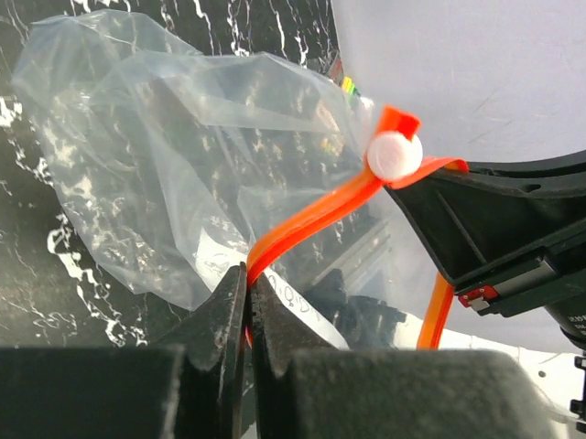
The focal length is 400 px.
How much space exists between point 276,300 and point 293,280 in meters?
0.497

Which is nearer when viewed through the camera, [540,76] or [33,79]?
[33,79]

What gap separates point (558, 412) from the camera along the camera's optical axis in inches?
17.29

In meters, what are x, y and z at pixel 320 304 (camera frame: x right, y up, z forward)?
(0.040, -0.129, 0.608)

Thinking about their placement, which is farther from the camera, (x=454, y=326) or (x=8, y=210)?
(x=454, y=326)

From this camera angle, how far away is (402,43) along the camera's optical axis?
64.9cm

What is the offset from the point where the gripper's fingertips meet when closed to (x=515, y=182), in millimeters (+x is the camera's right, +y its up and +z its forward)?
(127, 38, 58)

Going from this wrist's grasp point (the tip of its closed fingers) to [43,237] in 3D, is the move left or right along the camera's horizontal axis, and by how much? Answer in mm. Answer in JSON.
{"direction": "left", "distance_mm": 196}

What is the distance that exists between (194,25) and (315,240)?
14.01 inches

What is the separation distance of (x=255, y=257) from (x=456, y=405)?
106 mm

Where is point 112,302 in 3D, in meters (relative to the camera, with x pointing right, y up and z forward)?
(-0.176, -0.081, 0.368)

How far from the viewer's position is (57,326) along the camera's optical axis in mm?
327

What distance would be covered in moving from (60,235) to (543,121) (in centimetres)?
63.0

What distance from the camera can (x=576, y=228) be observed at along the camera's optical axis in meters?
0.187

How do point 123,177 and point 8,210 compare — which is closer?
point 8,210

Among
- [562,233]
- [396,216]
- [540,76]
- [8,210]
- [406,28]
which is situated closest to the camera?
[562,233]

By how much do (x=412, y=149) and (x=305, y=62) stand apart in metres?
0.511

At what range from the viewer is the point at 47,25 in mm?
311

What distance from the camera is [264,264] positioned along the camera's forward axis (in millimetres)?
133

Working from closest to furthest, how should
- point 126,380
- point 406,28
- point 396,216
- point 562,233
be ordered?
point 126,380 < point 562,233 < point 406,28 < point 396,216

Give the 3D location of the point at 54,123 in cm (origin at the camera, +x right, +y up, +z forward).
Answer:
(-20.3, 8.3, 31.8)

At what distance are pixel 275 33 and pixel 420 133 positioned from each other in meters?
0.303

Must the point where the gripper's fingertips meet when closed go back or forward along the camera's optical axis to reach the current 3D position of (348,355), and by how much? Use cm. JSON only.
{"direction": "back", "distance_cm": 11.4}

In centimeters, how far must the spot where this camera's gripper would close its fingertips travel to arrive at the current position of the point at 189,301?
31.7

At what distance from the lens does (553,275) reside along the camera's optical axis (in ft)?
0.648

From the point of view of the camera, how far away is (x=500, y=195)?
0.686 feet

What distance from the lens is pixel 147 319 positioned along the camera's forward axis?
40.0cm
